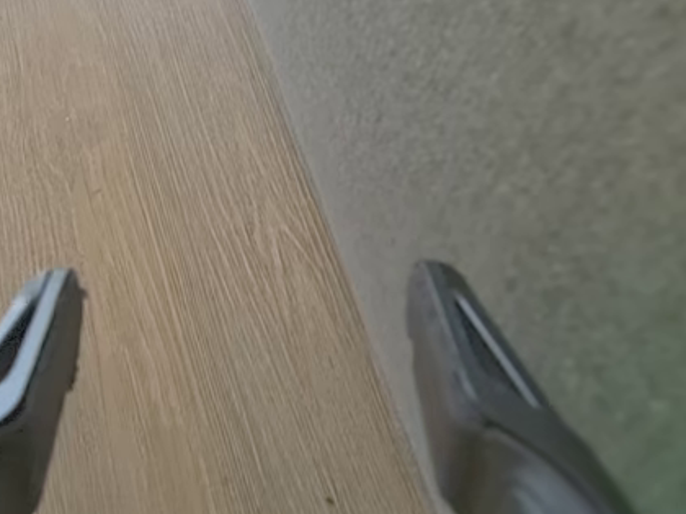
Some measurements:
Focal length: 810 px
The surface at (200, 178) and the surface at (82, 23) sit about 140 millimeters from each other.
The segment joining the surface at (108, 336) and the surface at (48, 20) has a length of 215 millimeters.
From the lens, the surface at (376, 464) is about 391 millimeters away.
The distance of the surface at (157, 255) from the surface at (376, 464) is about 152 millimeters.
